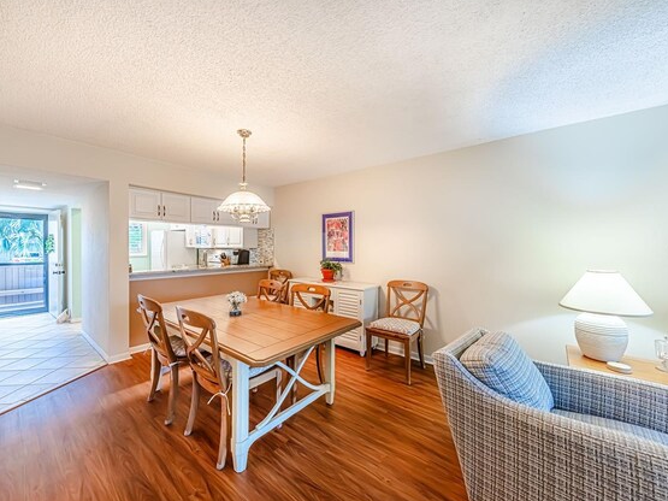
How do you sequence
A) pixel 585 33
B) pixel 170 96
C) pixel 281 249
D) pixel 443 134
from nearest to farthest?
1. pixel 585 33
2. pixel 170 96
3. pixel 443 134
4. pixel 281 249

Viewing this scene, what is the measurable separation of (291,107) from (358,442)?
2.44 metres

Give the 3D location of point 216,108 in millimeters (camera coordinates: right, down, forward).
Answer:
(-906, -1081, 2072)

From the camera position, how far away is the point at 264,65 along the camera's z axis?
159cm

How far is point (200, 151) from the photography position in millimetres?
2995

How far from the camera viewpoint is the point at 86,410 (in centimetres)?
213

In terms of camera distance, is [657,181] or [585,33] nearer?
[585,33]

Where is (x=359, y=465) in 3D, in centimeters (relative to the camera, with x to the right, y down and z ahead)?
(15, 131, 169)

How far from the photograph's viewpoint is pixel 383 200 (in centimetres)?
357

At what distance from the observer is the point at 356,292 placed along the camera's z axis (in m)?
3.31

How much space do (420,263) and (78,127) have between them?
3.63 metres

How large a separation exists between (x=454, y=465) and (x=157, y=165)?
410cm

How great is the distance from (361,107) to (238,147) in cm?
146

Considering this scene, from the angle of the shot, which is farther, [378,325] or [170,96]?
[378,325]

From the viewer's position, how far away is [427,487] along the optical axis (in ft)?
5.10

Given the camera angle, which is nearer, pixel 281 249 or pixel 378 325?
pixel 378 325

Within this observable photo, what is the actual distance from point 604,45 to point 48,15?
275cm

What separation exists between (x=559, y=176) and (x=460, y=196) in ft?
2.68

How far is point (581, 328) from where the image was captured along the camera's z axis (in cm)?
193

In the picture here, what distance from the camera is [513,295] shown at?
273 centimetres

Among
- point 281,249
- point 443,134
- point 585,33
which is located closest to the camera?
point 585,33

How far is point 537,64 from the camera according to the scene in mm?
1638

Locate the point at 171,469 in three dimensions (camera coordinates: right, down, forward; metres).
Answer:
(-0.96, 1.29, 1.60)
